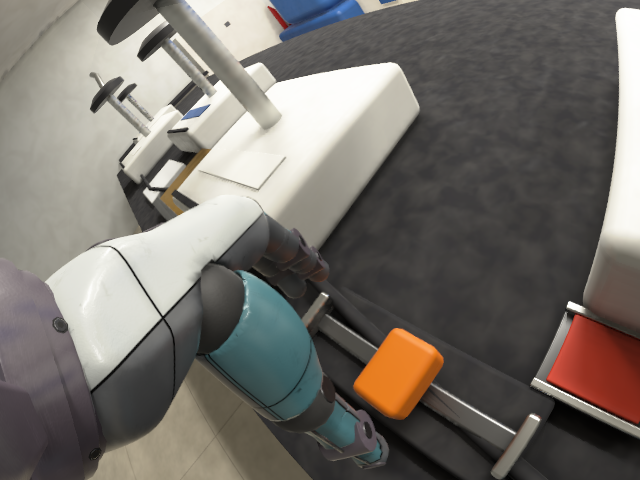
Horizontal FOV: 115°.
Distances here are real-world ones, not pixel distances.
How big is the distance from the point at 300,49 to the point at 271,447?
7.279 ft

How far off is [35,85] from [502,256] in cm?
526.3

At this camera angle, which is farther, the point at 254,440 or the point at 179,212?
the point at 254,440

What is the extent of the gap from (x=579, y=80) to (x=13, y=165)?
5.451 m

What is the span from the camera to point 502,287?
385 millimetres

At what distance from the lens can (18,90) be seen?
2.634 metres

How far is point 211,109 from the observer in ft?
4.355

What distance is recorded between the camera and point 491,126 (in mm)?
555

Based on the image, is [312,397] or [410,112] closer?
[312,397]

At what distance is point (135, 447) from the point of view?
175.8 centimetres

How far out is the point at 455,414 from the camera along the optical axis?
29.3 centimetres

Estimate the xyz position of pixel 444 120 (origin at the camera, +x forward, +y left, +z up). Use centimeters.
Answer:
(64.2, -27.7, 26.6)

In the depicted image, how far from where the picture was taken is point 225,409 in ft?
5.170

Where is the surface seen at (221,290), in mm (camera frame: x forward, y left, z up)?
(92, 29, -15)

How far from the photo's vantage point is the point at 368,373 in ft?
1.024

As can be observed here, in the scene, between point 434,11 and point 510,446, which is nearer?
point 510,446

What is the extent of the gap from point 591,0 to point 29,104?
18.061 ft

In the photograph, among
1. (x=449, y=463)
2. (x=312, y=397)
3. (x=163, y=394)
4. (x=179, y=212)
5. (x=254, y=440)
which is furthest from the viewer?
(x=254, y=440)

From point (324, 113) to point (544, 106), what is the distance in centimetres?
46.4

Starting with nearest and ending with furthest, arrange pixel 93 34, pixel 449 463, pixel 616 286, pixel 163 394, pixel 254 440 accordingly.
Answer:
pixel 163 394 < pixel 616 286 < pixel 449 463 < pixel 254 440 < pixel 93 34

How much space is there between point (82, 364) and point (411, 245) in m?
0.503

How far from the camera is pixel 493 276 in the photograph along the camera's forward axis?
40.2 cm

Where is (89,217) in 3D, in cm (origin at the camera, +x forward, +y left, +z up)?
(388.2, 341.4, 33.3)
